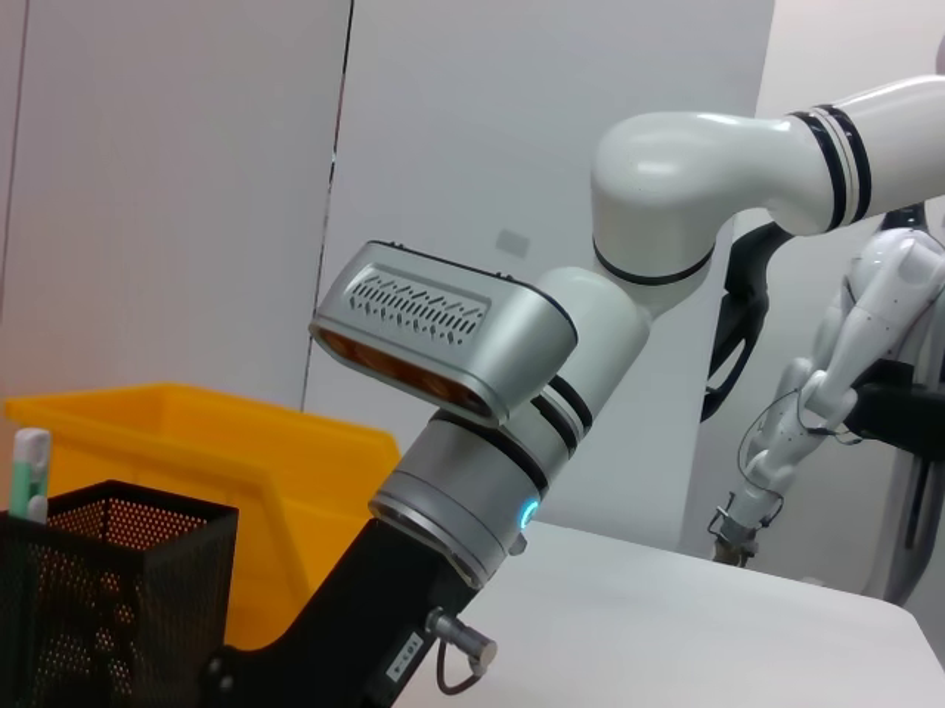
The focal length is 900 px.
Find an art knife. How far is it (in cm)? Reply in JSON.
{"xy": [30, 469], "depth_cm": 37.3}
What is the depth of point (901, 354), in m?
1.849
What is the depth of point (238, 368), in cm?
80.8
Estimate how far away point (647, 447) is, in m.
0.851
